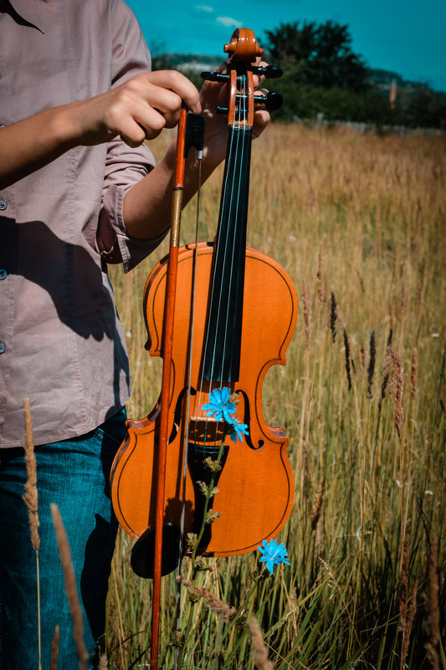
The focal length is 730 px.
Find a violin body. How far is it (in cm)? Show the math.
Position in the image: (247, 458)
Edges: (202, 551), (212, 245)
Span in the image = √((212 − 202)² + (551 − 245)²) = 306 px
Physical span ≈ 35.0 cm
Distance from the camera = focal length × physical span / span in the image = 730 × 35.0 / 306 = 83.5 cm
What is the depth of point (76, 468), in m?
0.83
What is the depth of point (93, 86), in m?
0.84
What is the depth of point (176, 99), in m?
0.67
